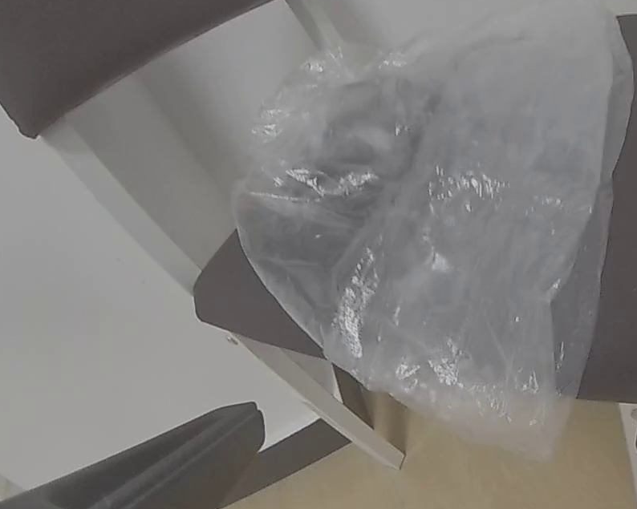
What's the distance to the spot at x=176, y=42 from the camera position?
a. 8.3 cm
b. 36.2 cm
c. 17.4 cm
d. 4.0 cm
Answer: b
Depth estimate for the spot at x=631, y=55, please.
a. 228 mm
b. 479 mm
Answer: a
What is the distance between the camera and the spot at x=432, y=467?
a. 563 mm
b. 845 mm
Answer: a
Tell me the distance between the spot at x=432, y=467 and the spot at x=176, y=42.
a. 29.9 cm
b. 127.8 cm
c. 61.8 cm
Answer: c
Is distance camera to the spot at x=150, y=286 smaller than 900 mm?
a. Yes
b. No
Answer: a
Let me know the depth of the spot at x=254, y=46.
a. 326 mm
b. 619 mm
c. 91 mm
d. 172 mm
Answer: b
